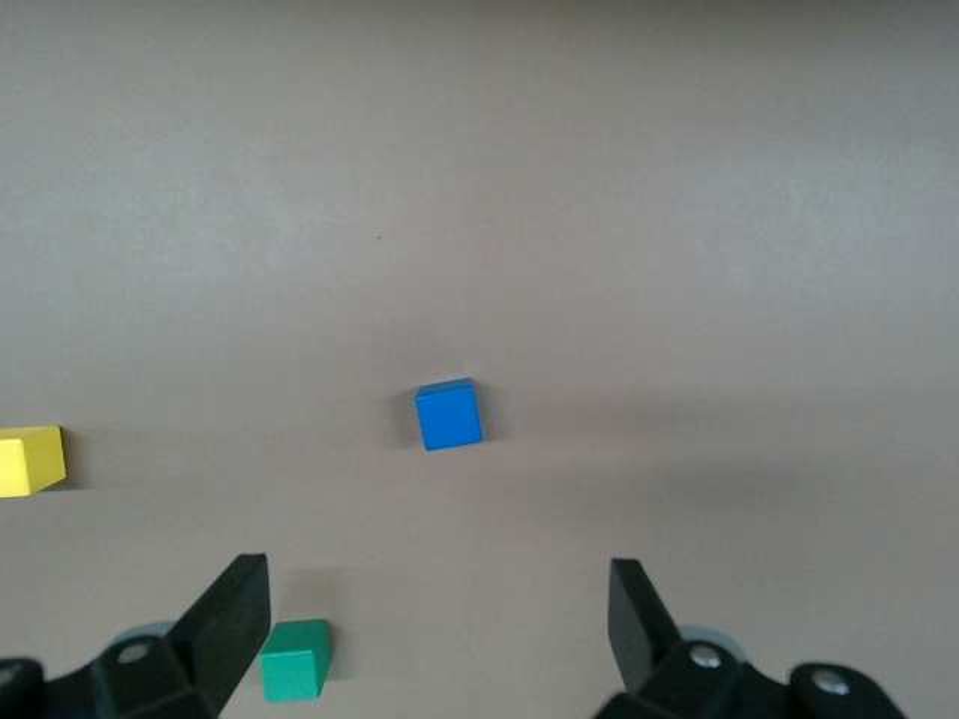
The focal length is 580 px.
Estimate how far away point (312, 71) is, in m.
0.496
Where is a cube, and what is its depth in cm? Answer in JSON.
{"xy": [294, 655], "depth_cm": 51.7}
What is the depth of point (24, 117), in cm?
48.9
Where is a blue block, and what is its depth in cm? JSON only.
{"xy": [447, 411], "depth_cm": 49.3}
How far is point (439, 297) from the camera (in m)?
0.527
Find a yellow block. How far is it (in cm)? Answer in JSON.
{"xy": [32, 450], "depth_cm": 48.7}
